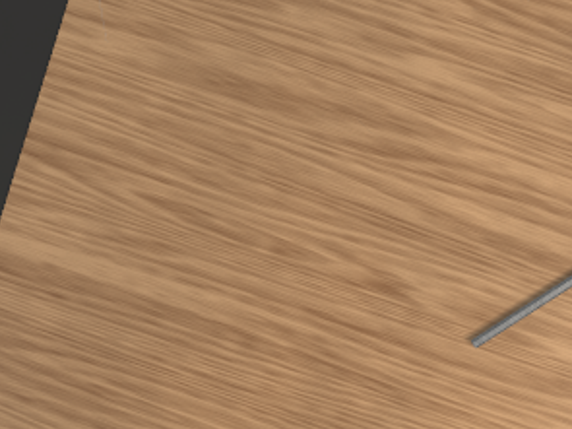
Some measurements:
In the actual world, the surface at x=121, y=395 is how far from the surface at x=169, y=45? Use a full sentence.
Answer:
The surface at x=169, y=45 lies at a distance from the surface at x=121, y=395 of about 12.6 cm.
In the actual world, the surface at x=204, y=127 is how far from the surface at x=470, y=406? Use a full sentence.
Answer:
The surface at x=470, y=406 lies at a distance from the surface at x=204, y=127 of about 13.6 cm.
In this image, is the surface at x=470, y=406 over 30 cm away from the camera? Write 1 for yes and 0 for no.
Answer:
1
